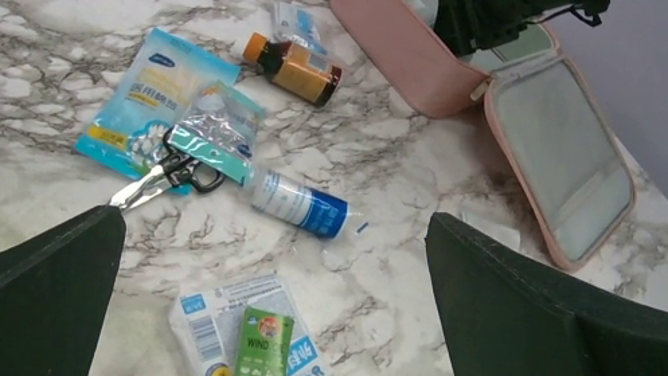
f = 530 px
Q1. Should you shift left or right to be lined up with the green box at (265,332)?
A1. Left

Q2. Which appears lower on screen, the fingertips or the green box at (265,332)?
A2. The green box at (265,332)

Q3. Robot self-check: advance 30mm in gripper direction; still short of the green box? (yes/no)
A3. Yes

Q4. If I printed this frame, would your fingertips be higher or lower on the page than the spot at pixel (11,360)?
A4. Higher

